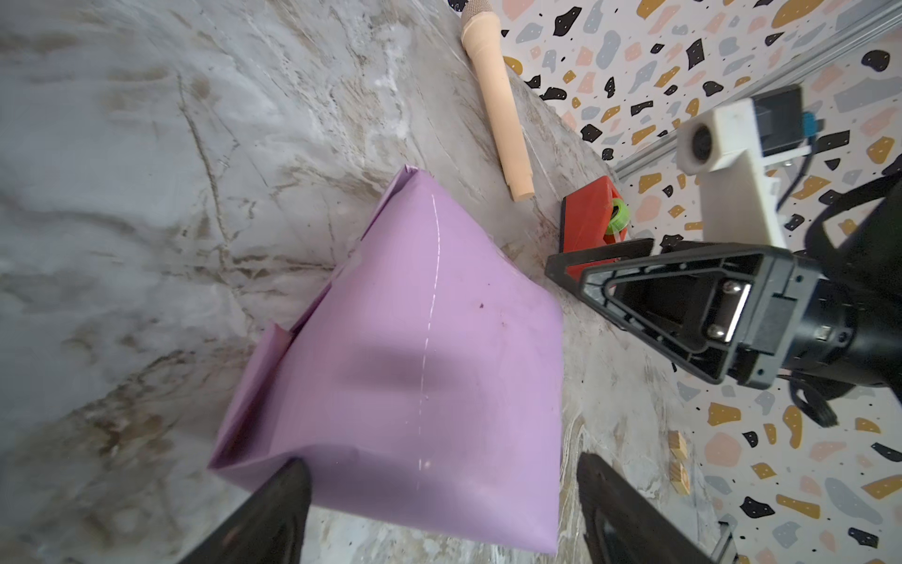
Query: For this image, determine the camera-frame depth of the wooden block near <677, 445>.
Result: 0.494 m
